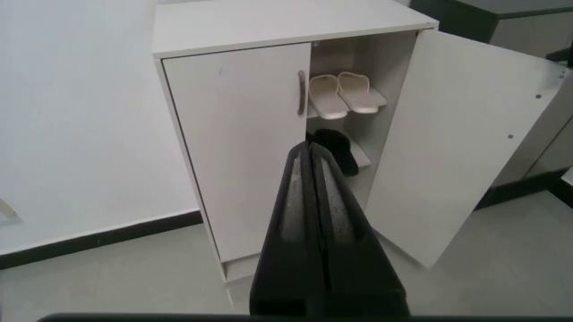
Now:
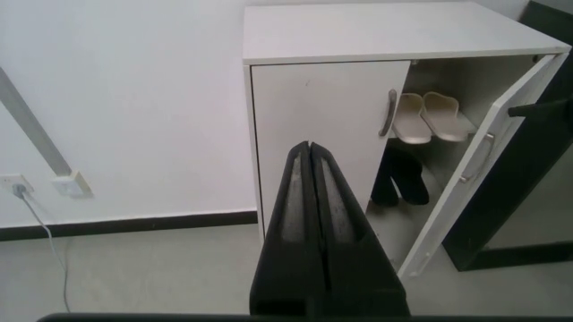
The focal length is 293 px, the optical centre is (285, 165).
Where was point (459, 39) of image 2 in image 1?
[352, 21]
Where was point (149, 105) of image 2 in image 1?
[70, 114]
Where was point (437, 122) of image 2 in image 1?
[352, 98]
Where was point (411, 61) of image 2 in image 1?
[312, 42]
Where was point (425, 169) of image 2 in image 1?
[353, 142]
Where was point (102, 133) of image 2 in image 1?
[21, 151]
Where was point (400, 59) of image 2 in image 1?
[302, 41]
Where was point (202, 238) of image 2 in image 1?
[154, 245]
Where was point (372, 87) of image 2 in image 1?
[282, 70]
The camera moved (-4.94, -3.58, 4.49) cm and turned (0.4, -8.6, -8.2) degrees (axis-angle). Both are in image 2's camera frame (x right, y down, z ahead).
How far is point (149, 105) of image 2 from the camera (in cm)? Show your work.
Match in image 1: (70, 114)
Lens distortion: small
With the camera's turn undone = (70, 114) rotated by (-0.4, 8.6, 8.2) degrees = (140, 96)
Parallax in x = 140 - 149 = -9 px, too small to triangulate
Depth by eye: about 83.6 cm
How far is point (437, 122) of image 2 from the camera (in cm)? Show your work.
Match in image 1: (352, 98)
Lens distortion: small
With the camera's turn undone = (352, 98) rotated by (-0.4, 8.6, 8.2) degrees = (409, 111)
Parallax in x = 409 - 437 = -28 px
Pixels from centre = 409 - 285 = 124 px
Depth = (focal length * move right - pixels from centre * move ahead) / parallax = (293 * (-4.94) - 124 * 4.49) / (-28) = (-1447.42 - 556.76) / (-28) = -2004.18 / (-28) = 71.6 cm
